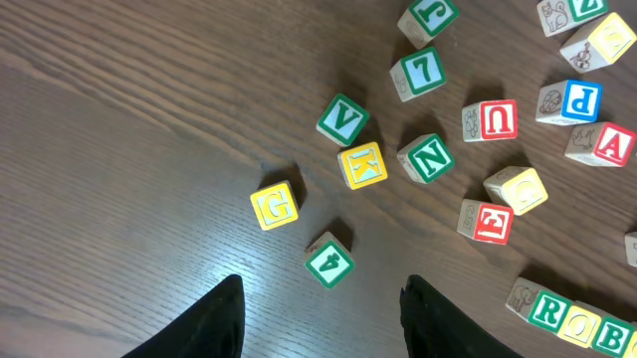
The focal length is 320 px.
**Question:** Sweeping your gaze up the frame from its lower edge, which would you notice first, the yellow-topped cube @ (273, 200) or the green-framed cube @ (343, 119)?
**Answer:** the yellow-topped cube

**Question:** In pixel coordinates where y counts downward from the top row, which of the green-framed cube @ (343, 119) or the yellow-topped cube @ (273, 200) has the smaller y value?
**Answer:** the green-framed cube

